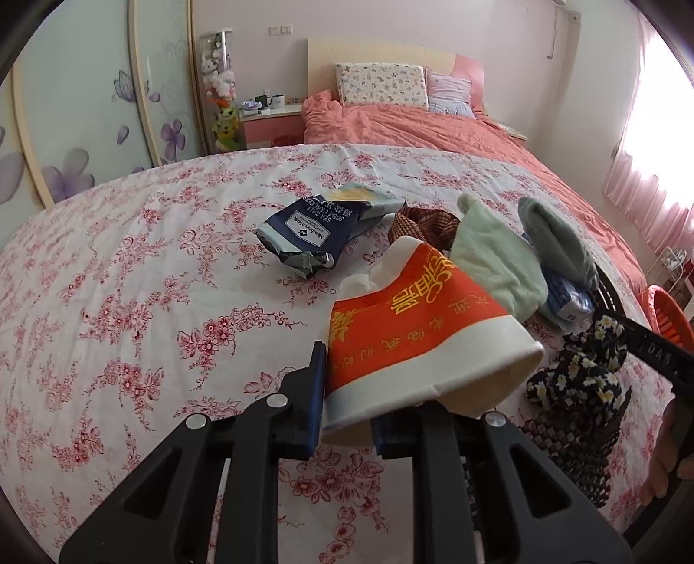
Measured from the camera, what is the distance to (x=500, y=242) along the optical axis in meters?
0.14

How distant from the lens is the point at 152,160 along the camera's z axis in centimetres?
110.0

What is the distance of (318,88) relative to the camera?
159.7cm

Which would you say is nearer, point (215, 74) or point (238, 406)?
point (238, 406)

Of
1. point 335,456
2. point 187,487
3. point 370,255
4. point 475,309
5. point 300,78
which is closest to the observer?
point 187,487

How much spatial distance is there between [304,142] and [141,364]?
1.33 meters

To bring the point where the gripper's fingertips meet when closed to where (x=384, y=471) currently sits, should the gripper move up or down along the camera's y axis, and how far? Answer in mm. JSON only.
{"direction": "down", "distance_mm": 51}

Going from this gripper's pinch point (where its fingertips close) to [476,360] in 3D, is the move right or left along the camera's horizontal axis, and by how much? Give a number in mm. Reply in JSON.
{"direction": "right", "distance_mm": 38}

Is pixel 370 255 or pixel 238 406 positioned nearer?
pixel 238 406

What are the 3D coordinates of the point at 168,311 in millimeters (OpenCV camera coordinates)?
(-117, 19, 150)

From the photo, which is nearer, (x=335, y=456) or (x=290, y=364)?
(x=335, y=456)

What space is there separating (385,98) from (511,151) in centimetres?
92.4

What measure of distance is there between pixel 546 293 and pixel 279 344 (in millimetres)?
158

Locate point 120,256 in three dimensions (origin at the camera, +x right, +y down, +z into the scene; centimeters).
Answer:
(-20.9, -2.5, 18.2)

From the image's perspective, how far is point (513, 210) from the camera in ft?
0.84

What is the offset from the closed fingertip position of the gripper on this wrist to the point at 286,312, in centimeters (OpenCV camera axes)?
(-3.5, -1.8, 2.6)

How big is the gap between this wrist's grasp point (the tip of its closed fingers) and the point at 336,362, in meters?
0.04

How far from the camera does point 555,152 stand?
1998 mm

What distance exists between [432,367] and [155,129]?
171.6 centimetres

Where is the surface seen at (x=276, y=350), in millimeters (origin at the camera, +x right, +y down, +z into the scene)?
(-37, 36, 139)

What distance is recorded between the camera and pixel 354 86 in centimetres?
148.5

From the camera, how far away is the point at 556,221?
130 millimetres

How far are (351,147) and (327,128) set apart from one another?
1.02 metres

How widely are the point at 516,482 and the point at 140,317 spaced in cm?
20.9

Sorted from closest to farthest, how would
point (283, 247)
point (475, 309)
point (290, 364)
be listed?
point (475, 309) → point (290, 364) → point (283, 247)

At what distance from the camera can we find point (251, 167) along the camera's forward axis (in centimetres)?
28.9

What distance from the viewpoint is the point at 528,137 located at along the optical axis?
2134 millimetres
